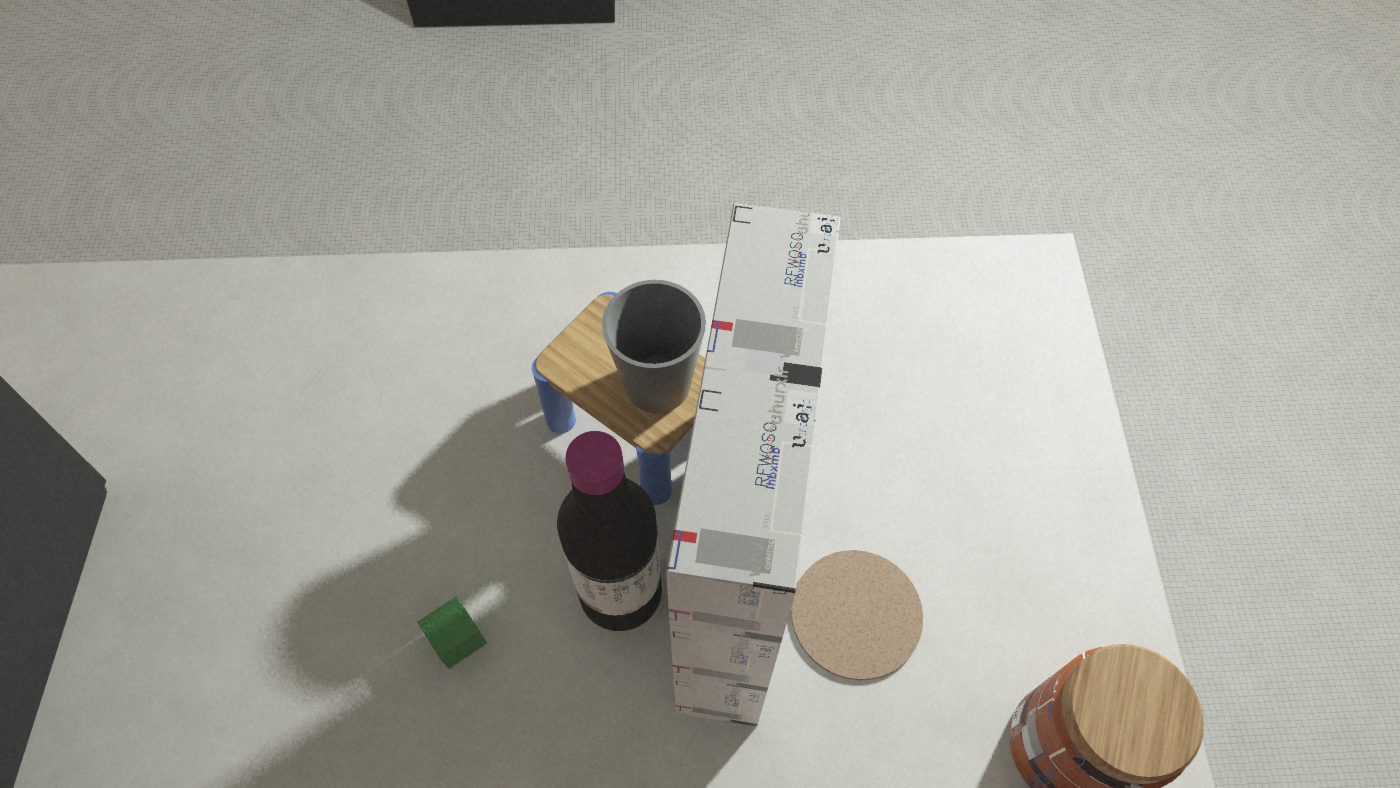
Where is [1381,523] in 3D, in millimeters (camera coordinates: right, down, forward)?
(1004, 191, 1543)

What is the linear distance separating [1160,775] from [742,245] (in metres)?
0.374

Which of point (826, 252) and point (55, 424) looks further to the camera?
point (55, 424)

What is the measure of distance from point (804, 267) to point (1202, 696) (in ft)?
3.924

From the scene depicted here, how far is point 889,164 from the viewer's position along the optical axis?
6.090ft

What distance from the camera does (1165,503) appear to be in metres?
1.556

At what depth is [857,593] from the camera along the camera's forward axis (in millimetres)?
751

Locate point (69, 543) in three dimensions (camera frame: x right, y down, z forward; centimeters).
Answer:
(-44.3, 10.5, 73.7)

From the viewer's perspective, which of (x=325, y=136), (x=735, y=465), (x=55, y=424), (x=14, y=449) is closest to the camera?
(x=735, y=465)

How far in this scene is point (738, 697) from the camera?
640 millimetres

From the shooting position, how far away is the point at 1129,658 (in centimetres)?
61.2

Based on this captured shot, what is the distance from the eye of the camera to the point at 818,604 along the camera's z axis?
0.747 metres

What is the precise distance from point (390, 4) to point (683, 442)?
1574 millimetres

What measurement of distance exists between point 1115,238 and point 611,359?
131.4 cm

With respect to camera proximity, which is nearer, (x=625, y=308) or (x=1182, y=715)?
(x=1182, y=715)

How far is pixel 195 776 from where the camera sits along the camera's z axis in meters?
0.694

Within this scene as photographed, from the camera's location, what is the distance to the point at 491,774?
695 mm
